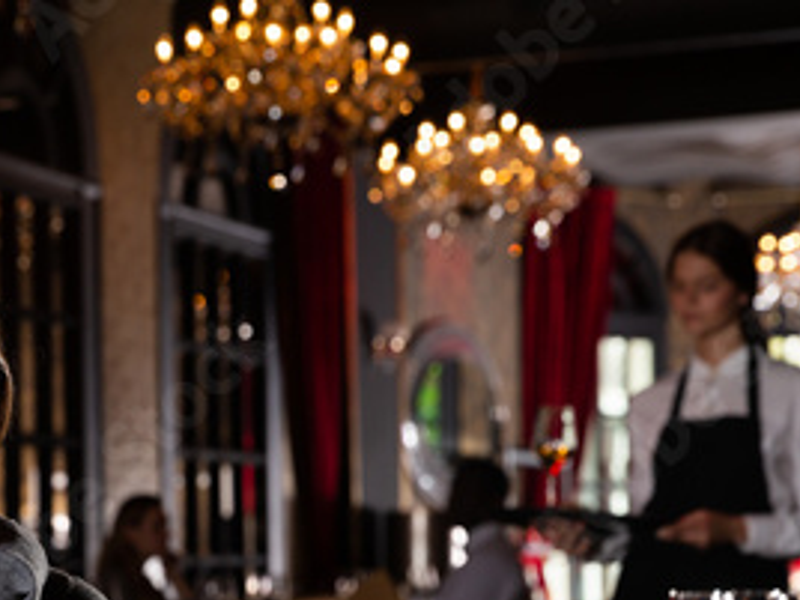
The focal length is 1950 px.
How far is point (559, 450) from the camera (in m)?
5.07
